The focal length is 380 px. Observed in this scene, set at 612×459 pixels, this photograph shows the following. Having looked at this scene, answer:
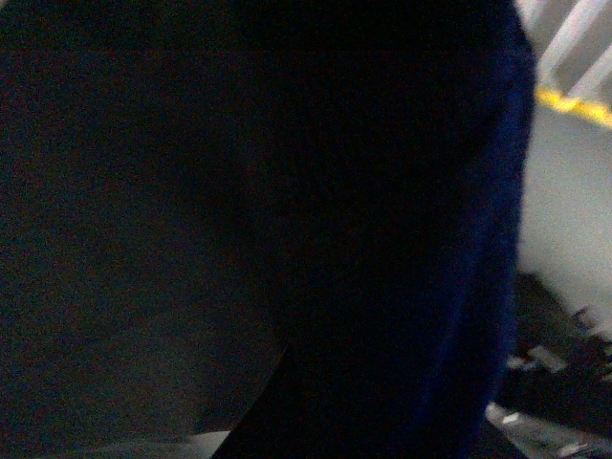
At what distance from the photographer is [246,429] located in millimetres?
59
